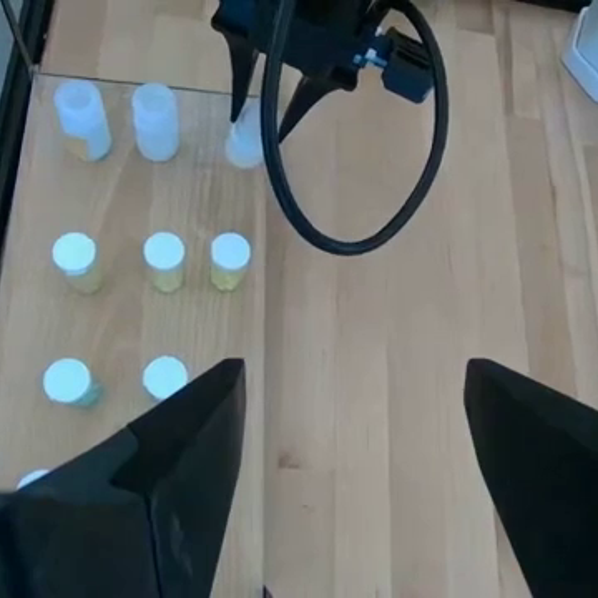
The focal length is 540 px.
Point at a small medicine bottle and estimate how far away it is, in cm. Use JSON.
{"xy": [75, 248], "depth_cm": 34.7}
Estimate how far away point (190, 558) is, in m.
0.08
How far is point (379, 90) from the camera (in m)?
0.56
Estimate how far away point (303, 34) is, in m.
0.27
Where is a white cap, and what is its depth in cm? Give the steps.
Location: (163, 372)
Edges: (146, 388), (182, 364)
Apparent size = √((182 - 146)² + (388 - 364)²) = 43 px
Actual size ≈ 2.6 cm
Distance from the camera = focal length × actual size / apparent size = 540 × 2.6 / 43 = 32.7 cm
